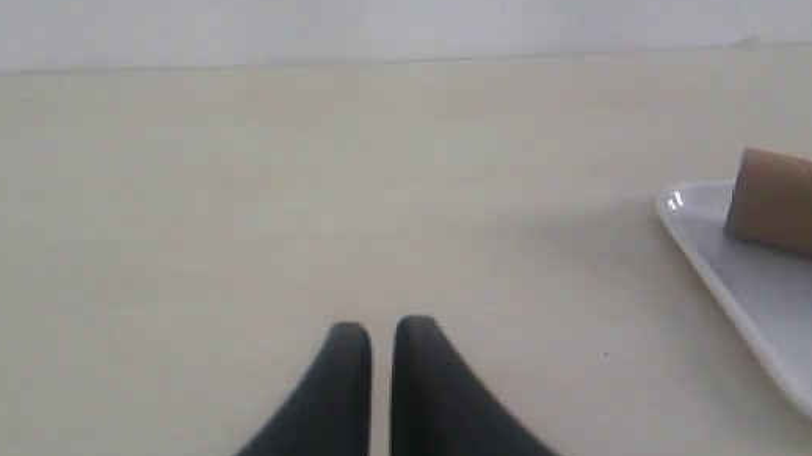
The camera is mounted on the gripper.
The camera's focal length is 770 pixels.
**Question:** From fingertips to the tray at (792, 318), what's the distance?
[A] 0.23 m
[B] 0.34 m
[C] 0.16 m
**Answer:** [B] 0.34 m

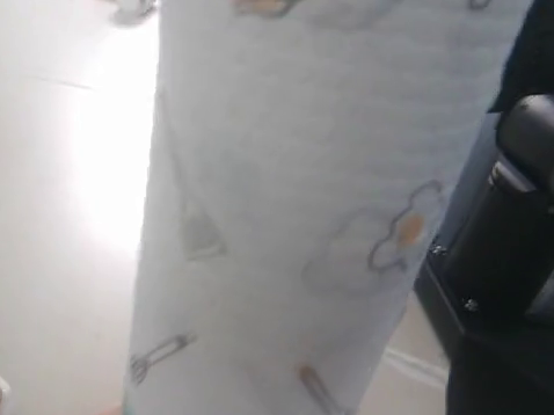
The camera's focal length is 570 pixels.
**Question:** From fingertips to the roll at (279, 267), what's the distance?
[A] 0.06 m
[B] 0.03 m
**Answer:** [B] 0.03 m

